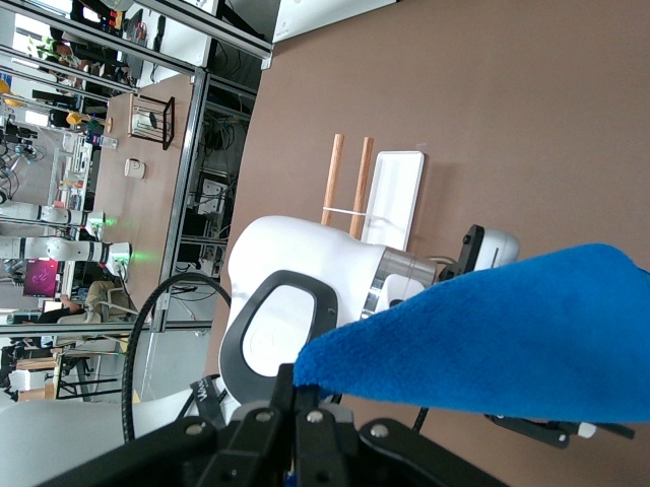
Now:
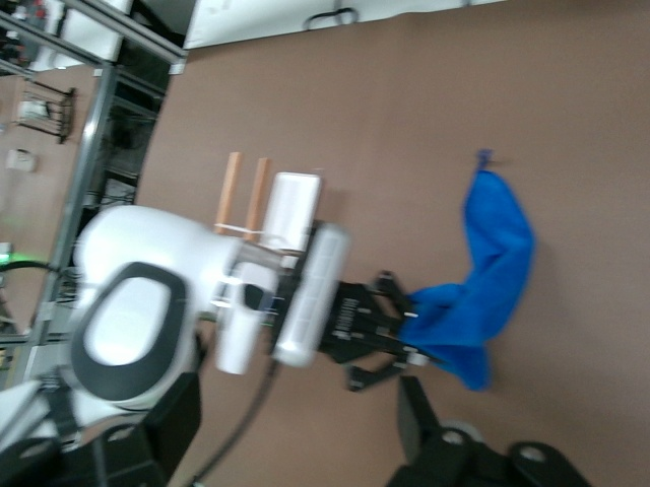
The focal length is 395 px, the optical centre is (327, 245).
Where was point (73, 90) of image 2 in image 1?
[172, 99]
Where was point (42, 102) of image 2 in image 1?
[147, 114]
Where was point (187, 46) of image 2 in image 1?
[274, 39]
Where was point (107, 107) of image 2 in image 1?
[201, 111]
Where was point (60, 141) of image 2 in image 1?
[164, 148]
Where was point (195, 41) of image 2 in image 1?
[282, 33]
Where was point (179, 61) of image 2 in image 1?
[267, 55]
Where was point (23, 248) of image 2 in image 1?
[140, 247]
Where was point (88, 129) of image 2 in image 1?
[188, 133]
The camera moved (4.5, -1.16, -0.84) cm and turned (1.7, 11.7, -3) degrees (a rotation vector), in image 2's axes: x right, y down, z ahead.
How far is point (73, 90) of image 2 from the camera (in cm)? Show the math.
In image 1: (172, 99)
Lens distortion: small
With the camera's turn undone = (172, 99) rotated by (-1.7, -11.7, 3) degrees = (81, 86)
Parallax in x = 81 - 73 = 8 px, too small to triangulate
Depth ~ 171.6 cm
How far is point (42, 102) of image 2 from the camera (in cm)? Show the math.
In image 1: (147, 114)
Lens distortion: small
With the camera's turn undone = (147, 114) rotated by (-1.7, -11.7, 3) degrees = (49, 99)
Parallax in x = 49 - 42 = 7 px, too small to triangulate
Depth ~ 166.9 cm
